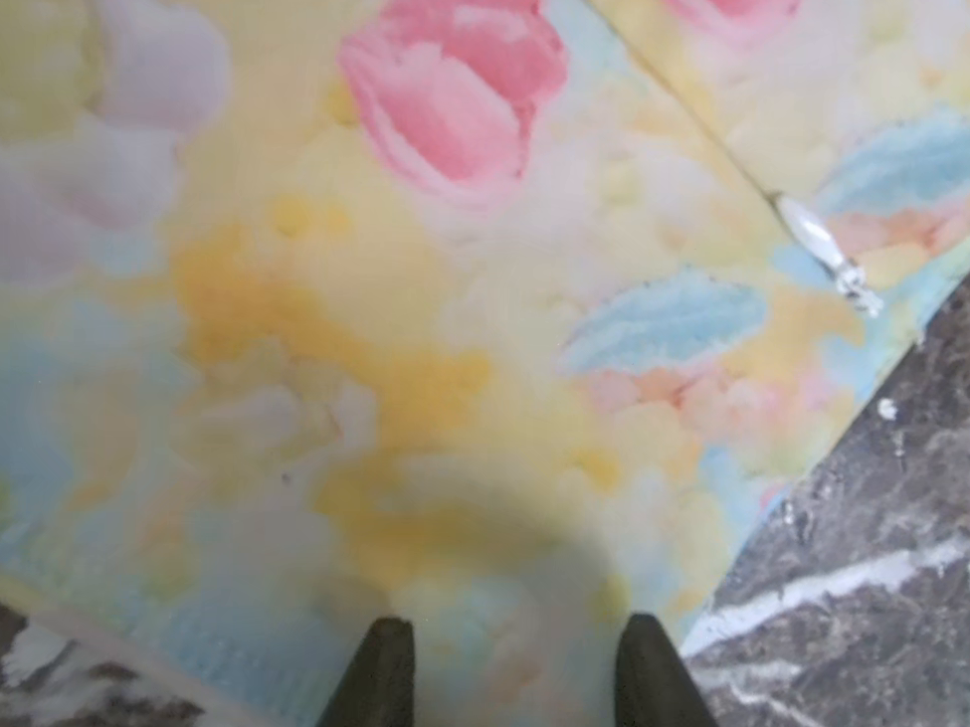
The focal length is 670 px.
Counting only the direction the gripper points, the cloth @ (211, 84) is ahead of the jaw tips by 3.2 centimeters.
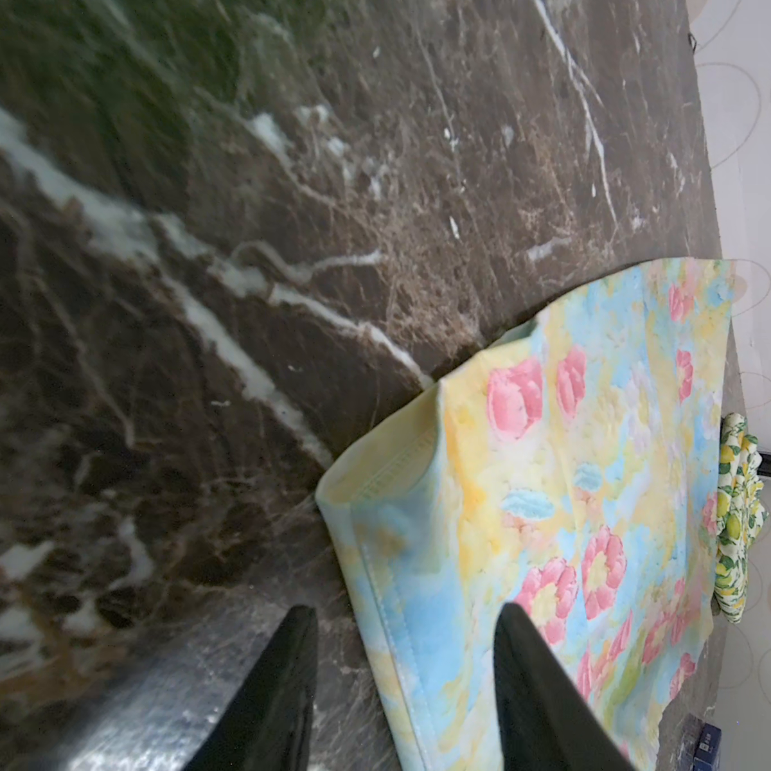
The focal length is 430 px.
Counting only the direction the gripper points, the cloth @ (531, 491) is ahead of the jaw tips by 8.4 centimeters.
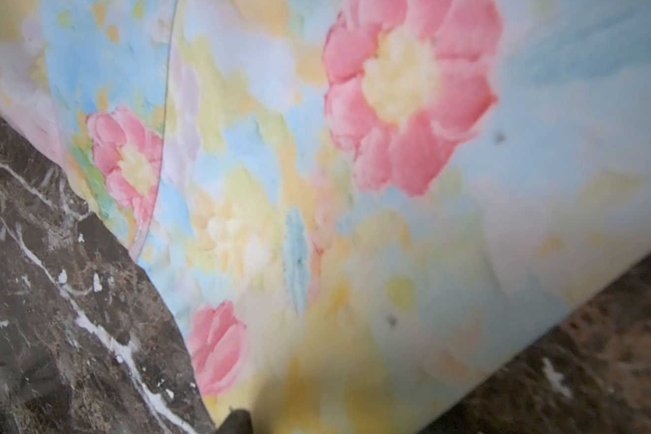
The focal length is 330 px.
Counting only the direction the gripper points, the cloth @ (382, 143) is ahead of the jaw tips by 1.7 centimeters.
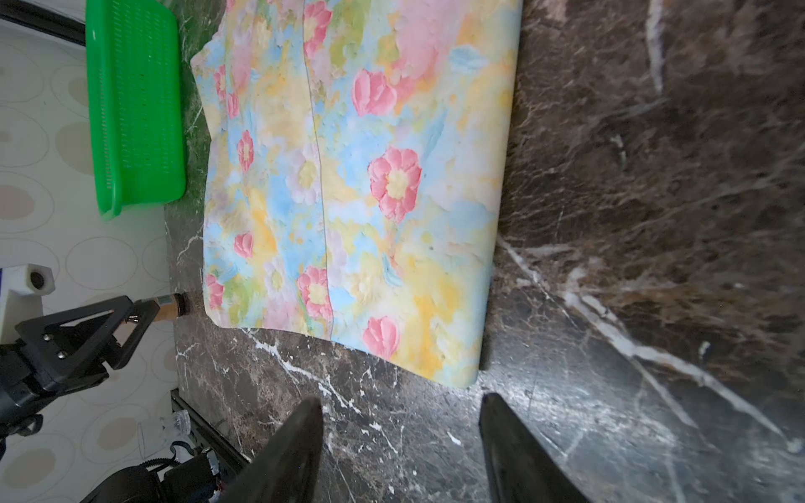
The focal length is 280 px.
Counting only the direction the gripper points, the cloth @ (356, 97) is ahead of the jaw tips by 15.2 centimeters.
